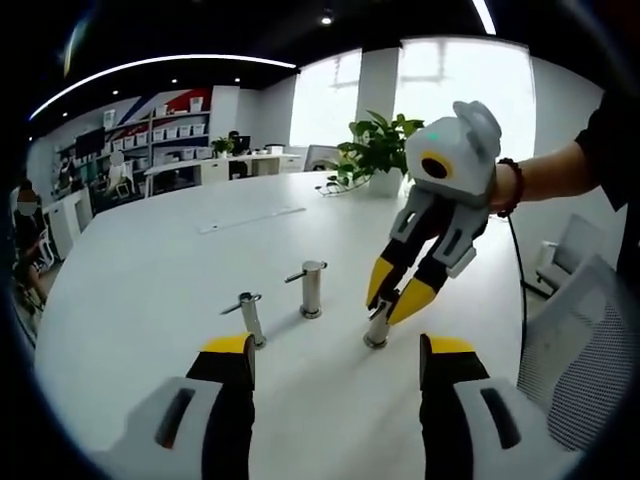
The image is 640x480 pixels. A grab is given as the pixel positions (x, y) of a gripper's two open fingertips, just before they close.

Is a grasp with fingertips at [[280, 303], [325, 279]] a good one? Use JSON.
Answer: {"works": true}

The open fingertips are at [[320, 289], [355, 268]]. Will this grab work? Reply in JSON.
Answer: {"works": false, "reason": "finger_hits_object"}

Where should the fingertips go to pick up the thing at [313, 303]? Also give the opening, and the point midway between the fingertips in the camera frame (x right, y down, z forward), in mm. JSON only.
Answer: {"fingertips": [[283, 286], [340, 287]], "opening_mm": 63, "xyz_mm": [-23, 47, 229]}

